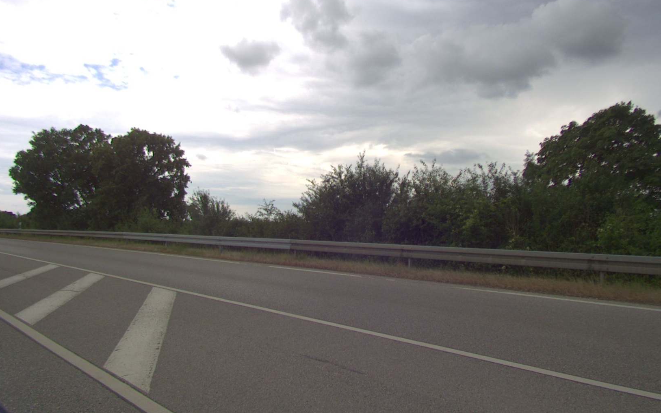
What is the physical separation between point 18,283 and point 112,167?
84.8ft

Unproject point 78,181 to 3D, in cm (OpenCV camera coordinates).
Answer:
(-2275, -217, 3588)

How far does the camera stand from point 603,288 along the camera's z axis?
750cm

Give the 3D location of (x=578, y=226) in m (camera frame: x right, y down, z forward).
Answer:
(6.06, 0.48, 10.11)

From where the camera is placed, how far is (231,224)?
1777cm

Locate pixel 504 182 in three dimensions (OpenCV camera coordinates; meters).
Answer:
(4.70, -0.63, 11.16)

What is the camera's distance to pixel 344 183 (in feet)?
47.7

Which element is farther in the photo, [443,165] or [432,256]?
[443,165]

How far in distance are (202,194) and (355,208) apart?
9.28 meters

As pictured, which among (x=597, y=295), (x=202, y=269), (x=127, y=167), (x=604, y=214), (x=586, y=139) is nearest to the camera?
(x=597, y=295)

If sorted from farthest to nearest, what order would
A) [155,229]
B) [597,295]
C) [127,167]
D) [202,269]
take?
[127,167] > [155,229] > [202,269] > [597,295]

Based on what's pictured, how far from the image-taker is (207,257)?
1471 centimetres

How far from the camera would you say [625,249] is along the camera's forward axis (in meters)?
8.91

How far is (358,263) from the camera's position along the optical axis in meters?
11.8

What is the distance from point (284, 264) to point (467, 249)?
5334 millimetres

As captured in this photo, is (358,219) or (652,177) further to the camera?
(652,177)

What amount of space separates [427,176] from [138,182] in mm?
24649

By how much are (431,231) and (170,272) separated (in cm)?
740

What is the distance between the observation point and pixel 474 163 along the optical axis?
10648 millimetres

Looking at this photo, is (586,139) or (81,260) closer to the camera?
(81,260)

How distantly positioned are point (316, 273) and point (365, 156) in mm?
4931

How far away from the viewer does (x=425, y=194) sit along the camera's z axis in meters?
13.0

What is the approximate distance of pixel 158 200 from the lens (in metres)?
30.5
